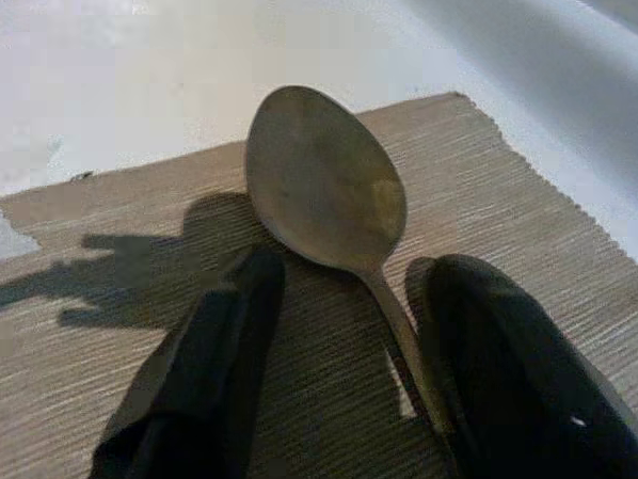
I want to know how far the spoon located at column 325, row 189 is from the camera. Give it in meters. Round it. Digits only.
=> 0.12
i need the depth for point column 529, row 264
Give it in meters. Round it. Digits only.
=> 0.11
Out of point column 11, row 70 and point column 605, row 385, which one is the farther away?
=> point column 11, row 70
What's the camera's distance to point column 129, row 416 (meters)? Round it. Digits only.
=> 0.07
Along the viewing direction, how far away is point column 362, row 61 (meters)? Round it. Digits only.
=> 0.16
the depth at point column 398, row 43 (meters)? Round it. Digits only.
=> 0.17
